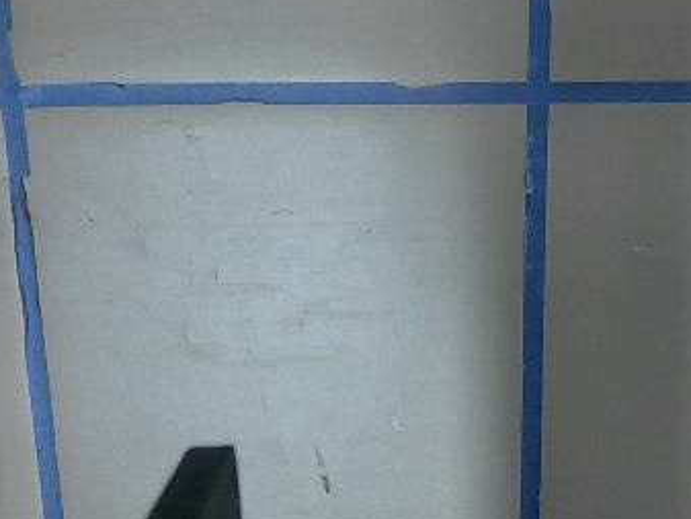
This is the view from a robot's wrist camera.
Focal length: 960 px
Pixel (681, 302) — depth in millimetres? -> 444 mm
Pixel (439, 509) — depth in millimetres? -> 486 mm
Pixel (620, 282) — depth in millimetres? -> 445 mm
Pixel (21, 462) — depth in millimetres? -> 505 mm
Pixel (366, 142) — depth in millimetres? -> 443 mm
Pixel (388, 425) — depth in millimetres? -> 478 mm
